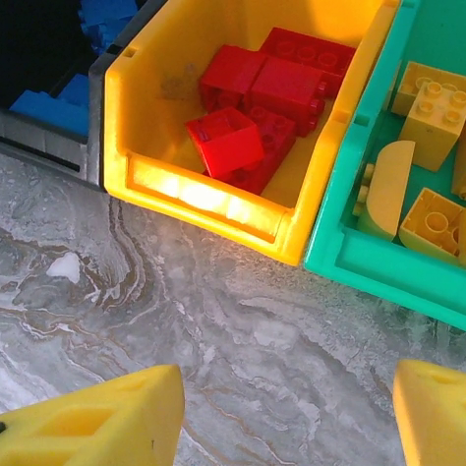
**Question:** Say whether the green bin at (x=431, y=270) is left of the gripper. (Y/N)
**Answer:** N

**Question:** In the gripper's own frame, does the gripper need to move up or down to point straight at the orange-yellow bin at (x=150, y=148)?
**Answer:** Shift up.

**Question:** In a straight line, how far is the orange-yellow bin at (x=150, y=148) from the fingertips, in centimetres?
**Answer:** About 18.1 cm.

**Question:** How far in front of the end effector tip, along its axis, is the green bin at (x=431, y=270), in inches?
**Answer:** Still 3.4 in.

